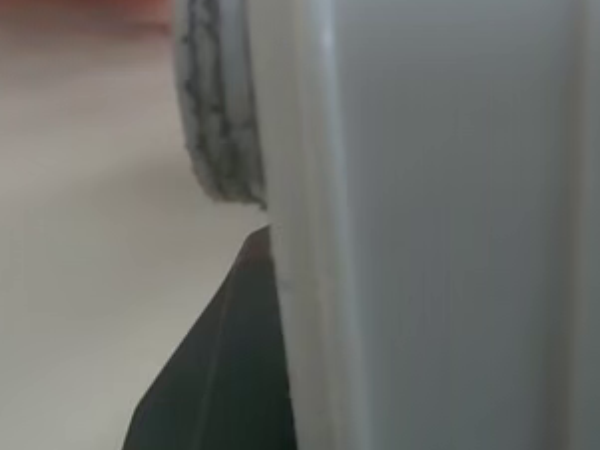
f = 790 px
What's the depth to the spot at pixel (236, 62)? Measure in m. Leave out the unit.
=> 0.064
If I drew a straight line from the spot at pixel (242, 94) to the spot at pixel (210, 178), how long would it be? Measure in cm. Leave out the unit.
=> 0.8
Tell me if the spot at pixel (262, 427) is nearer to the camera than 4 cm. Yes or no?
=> No
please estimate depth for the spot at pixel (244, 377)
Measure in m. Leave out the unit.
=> 0.068
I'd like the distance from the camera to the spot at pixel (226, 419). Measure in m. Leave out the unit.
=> 0.065
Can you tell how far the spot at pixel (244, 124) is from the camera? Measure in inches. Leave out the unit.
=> 2.6
